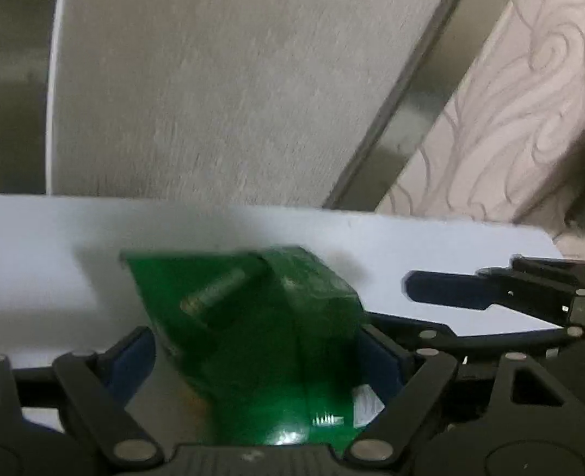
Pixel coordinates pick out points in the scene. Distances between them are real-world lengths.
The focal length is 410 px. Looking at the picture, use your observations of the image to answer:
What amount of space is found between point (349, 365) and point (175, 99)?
234 mm

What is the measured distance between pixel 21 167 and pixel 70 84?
8.2 cm

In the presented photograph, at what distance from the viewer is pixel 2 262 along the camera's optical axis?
171mm

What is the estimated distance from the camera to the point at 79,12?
203mm

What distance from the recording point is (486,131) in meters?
0.486

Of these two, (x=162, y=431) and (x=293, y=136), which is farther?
(x=293, y=136)

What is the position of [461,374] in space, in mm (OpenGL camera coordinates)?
(42, -33, -89)

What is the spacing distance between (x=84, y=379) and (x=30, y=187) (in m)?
0.272

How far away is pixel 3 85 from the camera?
0.210 m

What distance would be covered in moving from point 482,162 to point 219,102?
0.411 meters

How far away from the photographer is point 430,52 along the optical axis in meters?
0.298

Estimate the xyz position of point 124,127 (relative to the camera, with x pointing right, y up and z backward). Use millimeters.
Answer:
(-127, 86, -282)

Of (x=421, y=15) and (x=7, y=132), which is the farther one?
(x=421, y=15)

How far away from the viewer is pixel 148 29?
0.230 metres

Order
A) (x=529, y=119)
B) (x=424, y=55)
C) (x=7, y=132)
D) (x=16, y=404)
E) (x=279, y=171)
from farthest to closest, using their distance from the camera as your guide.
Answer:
(x=529, y=119)
(x=279, y=171)
(x=424, y=55)
(x=7, y=132)
(x=16, y=404)

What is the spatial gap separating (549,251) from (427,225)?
0.251 m

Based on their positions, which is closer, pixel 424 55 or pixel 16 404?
pixel 16 404

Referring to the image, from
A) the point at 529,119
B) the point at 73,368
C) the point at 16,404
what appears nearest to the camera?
the point at 16,404

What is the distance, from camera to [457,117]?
45.3 centimetres

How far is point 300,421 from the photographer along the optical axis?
0.120 metres

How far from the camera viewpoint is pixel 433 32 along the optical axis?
0.289m

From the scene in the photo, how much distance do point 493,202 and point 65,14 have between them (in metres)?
0.653

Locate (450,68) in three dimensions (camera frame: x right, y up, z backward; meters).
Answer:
(0.142, 0.147, -0.314)
